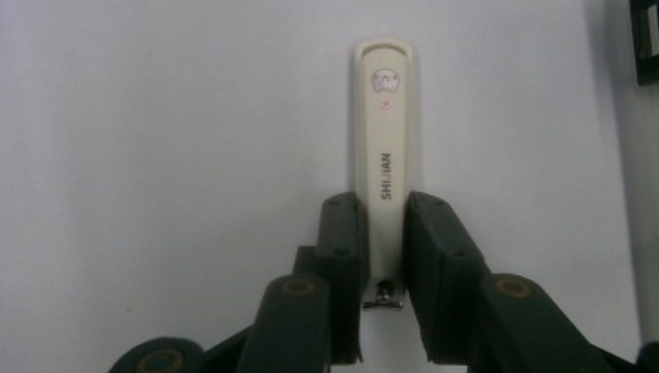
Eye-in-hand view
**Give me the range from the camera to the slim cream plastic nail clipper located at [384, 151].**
0.085 meters.

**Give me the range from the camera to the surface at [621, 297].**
0.107 meters.

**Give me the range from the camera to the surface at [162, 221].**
0.110 meters.

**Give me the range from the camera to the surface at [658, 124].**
0.106 meters.

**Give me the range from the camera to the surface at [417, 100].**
0.109 meters.

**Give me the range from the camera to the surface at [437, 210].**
0.081 meters.

